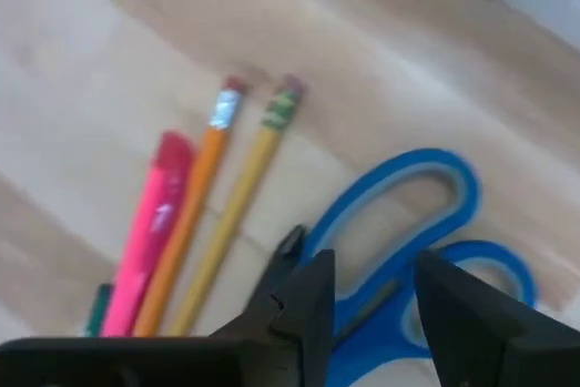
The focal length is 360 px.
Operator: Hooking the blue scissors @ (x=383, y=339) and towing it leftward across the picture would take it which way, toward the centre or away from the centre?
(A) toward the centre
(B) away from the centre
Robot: A
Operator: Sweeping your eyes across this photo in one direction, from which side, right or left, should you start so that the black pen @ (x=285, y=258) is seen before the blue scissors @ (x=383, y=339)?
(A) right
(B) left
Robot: B
